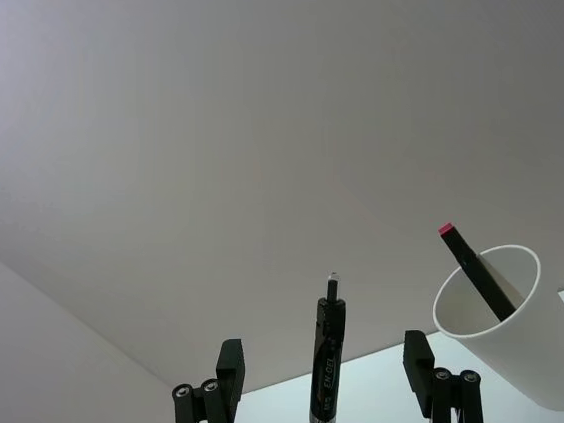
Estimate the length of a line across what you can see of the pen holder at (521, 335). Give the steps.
Physical size ≈ 7.3 cm
Edge pixels: (495, 371), (555, 291)
Size in pixels = √((555 - 495)² + (371 - 291)²) = 100 px
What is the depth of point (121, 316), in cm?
72.5
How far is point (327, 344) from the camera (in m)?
0.162
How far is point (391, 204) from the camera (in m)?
0.386
